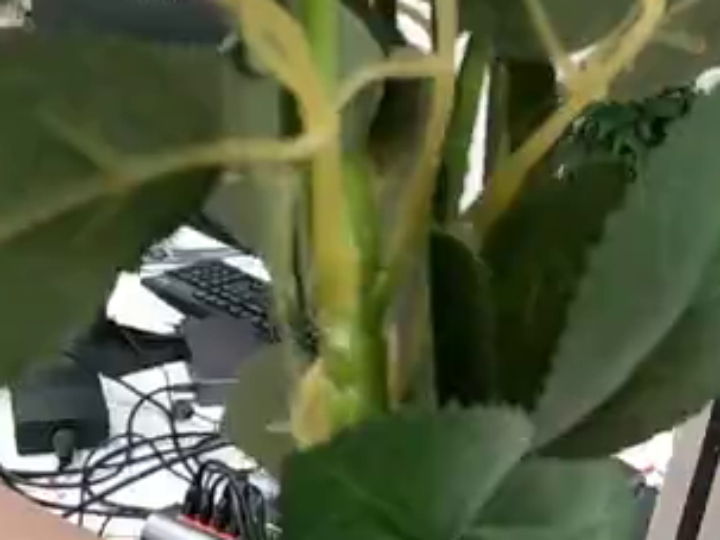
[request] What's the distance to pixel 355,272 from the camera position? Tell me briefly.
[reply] The depth of pixel 355,272 is 9.6 cm.
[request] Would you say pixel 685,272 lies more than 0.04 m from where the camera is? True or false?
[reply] True
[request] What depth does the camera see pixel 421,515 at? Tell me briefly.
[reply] Measured from the camera, pixel 421,515 is 9.2 cm away.
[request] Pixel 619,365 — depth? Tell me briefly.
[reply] In this image, the depth of pixel 619,365 is roughly 9.1 cm.
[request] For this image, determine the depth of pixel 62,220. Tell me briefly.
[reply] The camera sees pixel 62,220 at a depth of 8.1 cm.
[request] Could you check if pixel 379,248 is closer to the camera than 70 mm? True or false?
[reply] False
